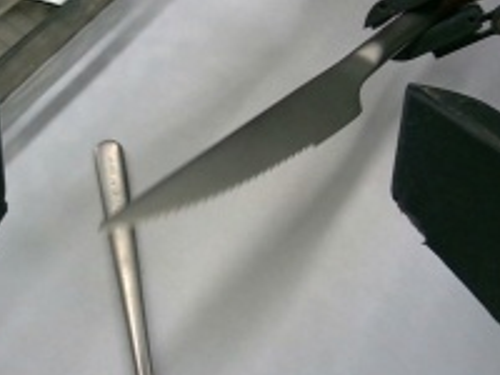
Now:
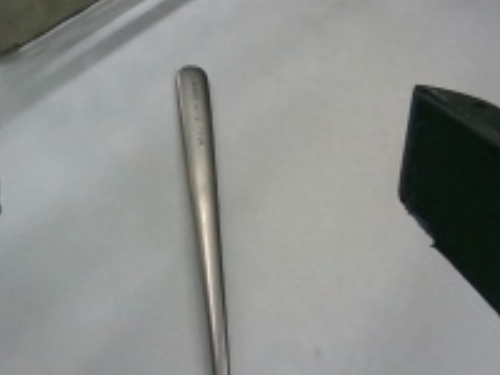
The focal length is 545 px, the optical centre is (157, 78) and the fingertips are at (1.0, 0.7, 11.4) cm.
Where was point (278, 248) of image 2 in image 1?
[196, 301]
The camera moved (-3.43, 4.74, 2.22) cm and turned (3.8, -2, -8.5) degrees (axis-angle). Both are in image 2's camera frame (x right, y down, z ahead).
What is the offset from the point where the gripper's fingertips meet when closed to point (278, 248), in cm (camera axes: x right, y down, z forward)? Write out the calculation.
Same point in image 1: (196, 301)
Lens distortion: small
Without the rotation = (196, 301) rotated by (-3.8, 2, 8.5) degrees = (179, 350)
Disparity in y = 350 − 248 = 102 px
Pixels from centre = 350 − 78 = 272 px
Depth = (focal length × move down − pixels from centre × move ahead) ÷ disparity = (545 × 4.74 − 272 × 2.22) ÷ 102 = (2583.3 − 603.84) ÷ 102 = 1979.46 ÷ 102 = 19.4 cm
Right of the camera = (x − centre x) × depth ÷ focal length = (278 − 157) × 19.4 ÷ 545 = 4.3 cm
Down from the camera = (y − centre y) × depth ÷ focal length = (248 − 78) × 19.4 ÷ 545 = 6.1 cm
Offset = (right, down, depth) − fingertips = (4.3, 6.1, 19.4) − (1.0, 0.7, 11.4) = (3.3, 5.4, 8.0) cm
If I closed now, would that point be between the fingertips? no
